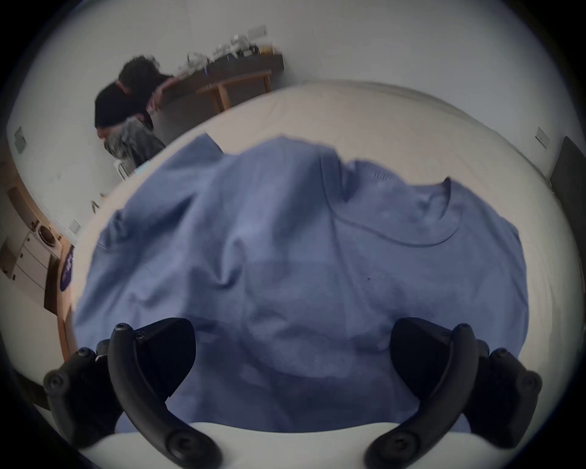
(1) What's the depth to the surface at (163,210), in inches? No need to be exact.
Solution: Somewhere near 7 inches.
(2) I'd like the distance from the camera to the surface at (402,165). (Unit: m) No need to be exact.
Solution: 0.17 meters.
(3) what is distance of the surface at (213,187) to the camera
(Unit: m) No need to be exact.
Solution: The depth is 0.17 meters.
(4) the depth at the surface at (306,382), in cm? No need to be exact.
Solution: It's about 10 centimeters away.
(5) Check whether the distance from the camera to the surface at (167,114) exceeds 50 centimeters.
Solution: yes
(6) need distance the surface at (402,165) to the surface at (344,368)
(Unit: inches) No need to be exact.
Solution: They're about 9 inches apart.
